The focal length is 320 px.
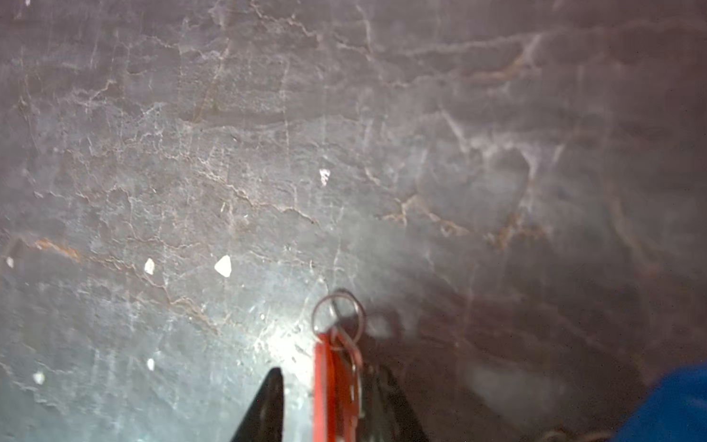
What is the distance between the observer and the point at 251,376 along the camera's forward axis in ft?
0.426

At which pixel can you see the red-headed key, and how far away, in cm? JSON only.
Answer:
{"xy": [330, 412], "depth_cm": 10.3}

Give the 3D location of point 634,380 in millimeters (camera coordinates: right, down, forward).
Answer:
(71, 38, 90)

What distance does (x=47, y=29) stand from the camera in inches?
7.90

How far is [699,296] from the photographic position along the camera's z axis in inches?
3.42

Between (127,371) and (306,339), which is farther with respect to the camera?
(127,371)

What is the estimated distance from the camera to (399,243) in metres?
0.112

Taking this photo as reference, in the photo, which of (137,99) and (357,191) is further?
(137,99)

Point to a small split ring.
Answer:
(338, 319)

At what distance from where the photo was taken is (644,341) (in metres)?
0.090

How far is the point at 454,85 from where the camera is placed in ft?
0.353

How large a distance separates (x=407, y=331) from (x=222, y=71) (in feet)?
0.431

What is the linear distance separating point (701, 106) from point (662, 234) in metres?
0.031

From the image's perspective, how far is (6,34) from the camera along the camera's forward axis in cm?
22.2

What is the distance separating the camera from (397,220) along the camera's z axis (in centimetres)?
11.2

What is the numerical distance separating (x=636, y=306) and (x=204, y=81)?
0.578 ft

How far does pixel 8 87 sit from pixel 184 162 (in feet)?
0.669

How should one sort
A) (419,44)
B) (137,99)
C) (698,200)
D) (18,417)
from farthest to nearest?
(18,417) > (137,99) > (419,44) > (698,200)

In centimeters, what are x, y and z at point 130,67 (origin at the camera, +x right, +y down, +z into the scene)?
(-12.6, -8.1, 16.6)
